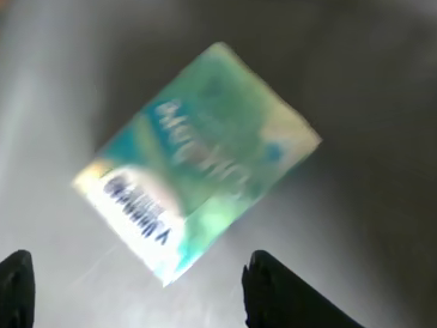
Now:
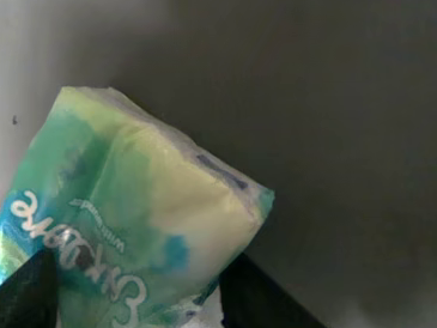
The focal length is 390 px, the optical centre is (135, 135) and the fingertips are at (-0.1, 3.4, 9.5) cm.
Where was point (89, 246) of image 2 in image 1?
[205, 146]
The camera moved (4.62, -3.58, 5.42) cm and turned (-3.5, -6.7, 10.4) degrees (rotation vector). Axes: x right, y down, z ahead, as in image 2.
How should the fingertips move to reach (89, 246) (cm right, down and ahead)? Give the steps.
Same point in image 1: (205, 146)
Lens distortion: small
With the camera's turn undone = (205, 146) rotated by (3.5, 6.7, -10.4) degrees = (252, 105)
Shift in x = 252 - 89 = 163 px
Pixels from centre = 252 - 135 = 117 px
Depth = (focal length · move right - pixels from centre · move ahead) / shift = (390 · 4.62 - 117 · 5.42) / 163 = (1801.8 - 634.14) / 163 = 1167.66 / 163 = 7.2 cm
Right of the camera = (x - centre x) · depth / focal length = (89 - 135) · 7.2 / 390 = -0.8 cm
Down from the camera = (y - centre y) · depth / focal length = (246 - 135) · 7.2 / 390 = 2.0 cm
From the fingertips = (right, down, depth) - fingertips = (-0.8, 2.0, 7.2) - (-0.1, 3.4, 9.5) = (-0.7, -1.4, -2.3) cm
Would closing now pinch that exact spot? no
